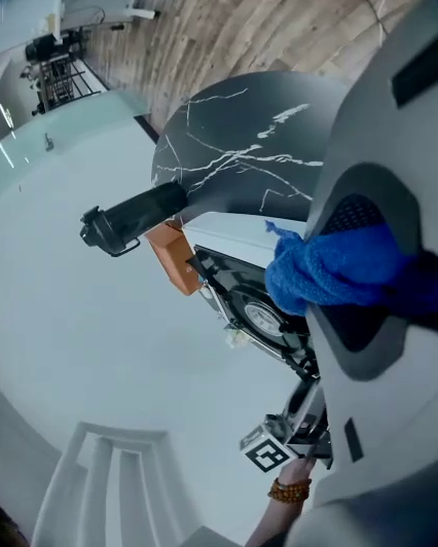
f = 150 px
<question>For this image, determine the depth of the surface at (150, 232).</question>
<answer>0.504 metres</answer>
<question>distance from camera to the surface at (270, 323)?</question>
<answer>0.214 metres</answer>
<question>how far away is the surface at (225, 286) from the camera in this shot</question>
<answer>0.231 metres</answer>
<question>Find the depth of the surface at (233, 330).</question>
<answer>0.451 metres</answer>
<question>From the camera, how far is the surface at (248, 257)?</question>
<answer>0.151 metres</answer>
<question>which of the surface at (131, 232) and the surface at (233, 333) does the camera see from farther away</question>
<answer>the surface at (233, 333)</answer>
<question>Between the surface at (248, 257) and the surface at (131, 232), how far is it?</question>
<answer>0.243 metres</answer>
